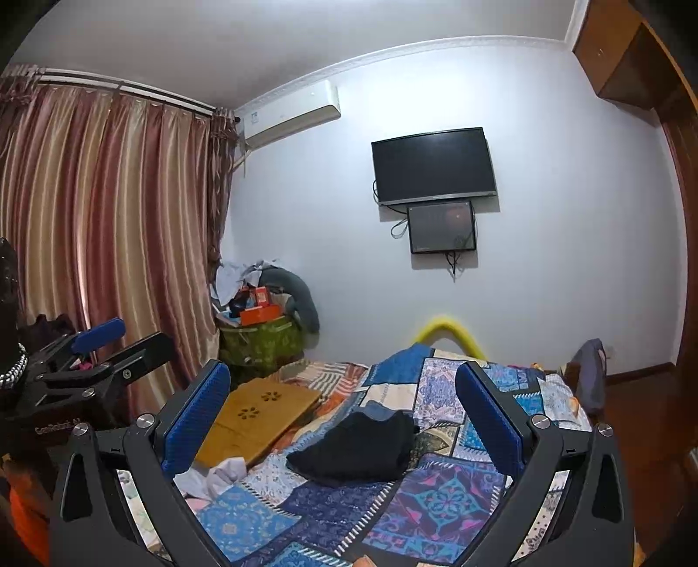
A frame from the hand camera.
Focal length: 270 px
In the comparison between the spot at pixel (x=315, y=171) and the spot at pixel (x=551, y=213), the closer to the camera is the spot at pixel (x=551, y=213).
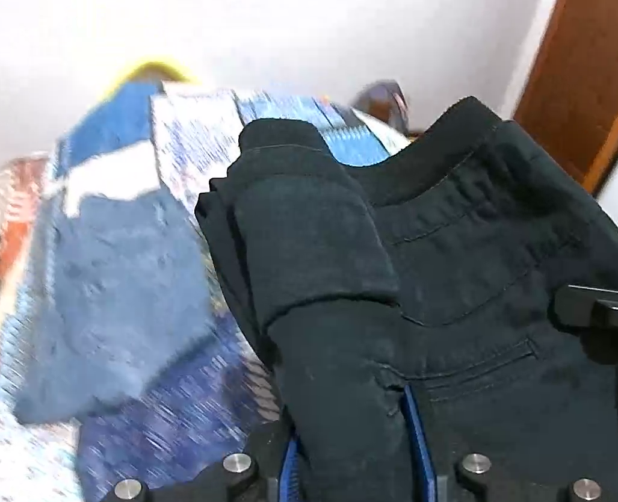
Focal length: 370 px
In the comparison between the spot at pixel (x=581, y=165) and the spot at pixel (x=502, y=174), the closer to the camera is the spot at pixel (x=502, y=174).
